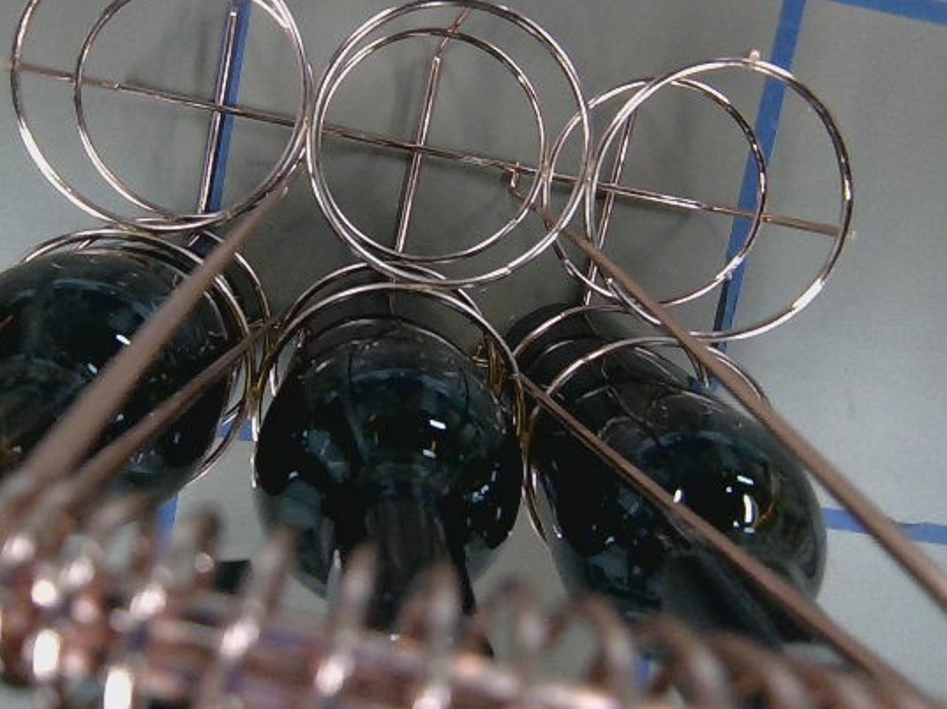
Relative to where the gripper currently aims, the bottle near 34,334 lies 10 cm left and 4 cm up.
The distance from the camera to the bottle near 34,334 is 19 cm.
